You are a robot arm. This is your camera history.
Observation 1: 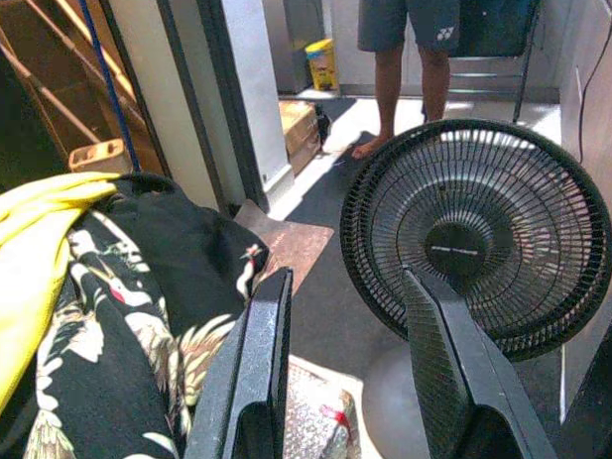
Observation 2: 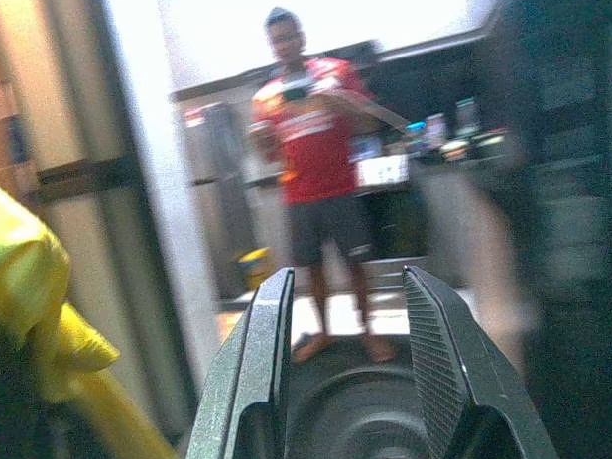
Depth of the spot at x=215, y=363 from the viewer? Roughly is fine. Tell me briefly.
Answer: I'd say 3 inches.
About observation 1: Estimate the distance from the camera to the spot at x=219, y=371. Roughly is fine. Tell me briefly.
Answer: Depth: 3 inches.
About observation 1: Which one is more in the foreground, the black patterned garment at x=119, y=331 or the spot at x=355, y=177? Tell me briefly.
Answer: The black patterned garment at x=119, y=331 is nearer the lens.
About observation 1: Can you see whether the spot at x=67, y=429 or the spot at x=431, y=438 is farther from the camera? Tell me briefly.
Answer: The spot at x=67, y=429 is the farther one.
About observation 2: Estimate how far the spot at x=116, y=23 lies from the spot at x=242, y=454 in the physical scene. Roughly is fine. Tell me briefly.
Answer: I'd say 46 inches.
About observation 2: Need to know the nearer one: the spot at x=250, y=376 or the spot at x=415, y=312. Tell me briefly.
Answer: The spot at x=250, y=376 is nearer.
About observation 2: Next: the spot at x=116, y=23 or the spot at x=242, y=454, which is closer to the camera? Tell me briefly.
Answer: Closer: the spot at x=242, y=454
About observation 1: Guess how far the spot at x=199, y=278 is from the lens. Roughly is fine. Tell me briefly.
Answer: About 12 inches.
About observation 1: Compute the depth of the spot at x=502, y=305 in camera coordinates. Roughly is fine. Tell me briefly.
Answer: Around 21 inches.
